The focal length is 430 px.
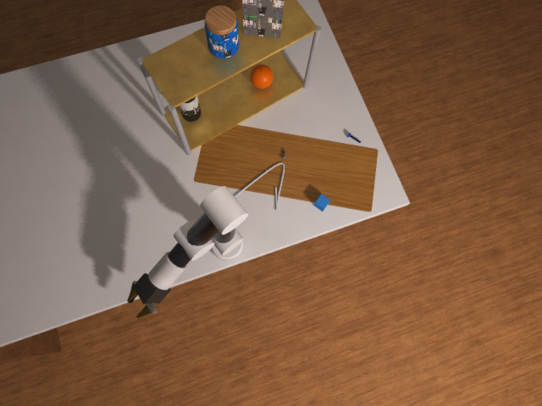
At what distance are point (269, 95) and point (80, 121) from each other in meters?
0.591

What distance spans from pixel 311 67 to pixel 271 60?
0.184m

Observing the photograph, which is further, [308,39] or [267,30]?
[308,39]

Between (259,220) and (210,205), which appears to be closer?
(210,205)

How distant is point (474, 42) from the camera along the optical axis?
2.296 m

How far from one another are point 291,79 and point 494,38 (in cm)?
155.6

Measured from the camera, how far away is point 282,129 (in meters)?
1.334

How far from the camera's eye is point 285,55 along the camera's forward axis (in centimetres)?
140.6

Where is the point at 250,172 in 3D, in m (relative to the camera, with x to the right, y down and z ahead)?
(-0.063, -0.093, 1.292)

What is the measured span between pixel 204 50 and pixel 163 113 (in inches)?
12.35

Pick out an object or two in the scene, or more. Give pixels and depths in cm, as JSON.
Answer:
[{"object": "jar", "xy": [222, 31], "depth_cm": 96.9}]

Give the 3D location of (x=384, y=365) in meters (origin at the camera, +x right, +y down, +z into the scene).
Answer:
(0.490, 0.701, 1.836)

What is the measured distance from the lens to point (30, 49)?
2172 millimetres

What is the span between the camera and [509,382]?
6.034 ft

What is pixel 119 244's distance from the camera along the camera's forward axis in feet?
3.994

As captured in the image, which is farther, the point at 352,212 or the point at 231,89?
the point at 231,89

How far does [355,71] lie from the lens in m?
2.218

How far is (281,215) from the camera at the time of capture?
4.134 feet
